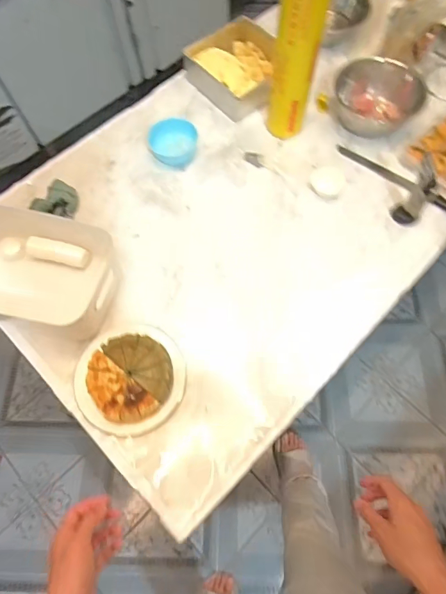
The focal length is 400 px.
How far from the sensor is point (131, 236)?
85.7 cm

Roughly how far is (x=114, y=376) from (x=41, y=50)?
4.596 feet

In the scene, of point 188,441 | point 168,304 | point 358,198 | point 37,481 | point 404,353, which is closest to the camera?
point 188,441

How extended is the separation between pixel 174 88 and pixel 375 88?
499mm

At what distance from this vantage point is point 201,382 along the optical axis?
73.5cm

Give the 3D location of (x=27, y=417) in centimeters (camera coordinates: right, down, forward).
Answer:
(-72.7, 45.0, 147.2)

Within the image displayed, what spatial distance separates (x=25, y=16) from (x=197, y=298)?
1284 millimetres

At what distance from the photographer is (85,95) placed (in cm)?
173.3

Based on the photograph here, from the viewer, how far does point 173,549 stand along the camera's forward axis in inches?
50.92

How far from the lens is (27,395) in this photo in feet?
4.91

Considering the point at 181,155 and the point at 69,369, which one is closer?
the point at 69,369

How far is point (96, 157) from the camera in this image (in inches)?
37.46

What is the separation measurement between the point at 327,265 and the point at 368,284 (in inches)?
3.55

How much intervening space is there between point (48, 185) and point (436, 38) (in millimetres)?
1038

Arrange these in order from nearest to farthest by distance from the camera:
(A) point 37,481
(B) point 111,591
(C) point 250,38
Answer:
(C) point 250,38, (B) point 111,591, (A) point 37,481

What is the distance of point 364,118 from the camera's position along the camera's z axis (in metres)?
0.96

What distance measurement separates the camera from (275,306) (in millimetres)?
788

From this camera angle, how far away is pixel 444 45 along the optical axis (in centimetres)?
101.7

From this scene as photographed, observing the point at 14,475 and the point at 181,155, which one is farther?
the point at 14,475

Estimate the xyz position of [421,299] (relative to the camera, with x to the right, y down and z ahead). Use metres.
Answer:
(0.826, 0.009, 1.641)

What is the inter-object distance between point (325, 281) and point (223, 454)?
15.49 inches

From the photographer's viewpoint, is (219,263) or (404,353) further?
(404,353)

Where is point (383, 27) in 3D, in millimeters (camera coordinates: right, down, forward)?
(453, -760, 1115)
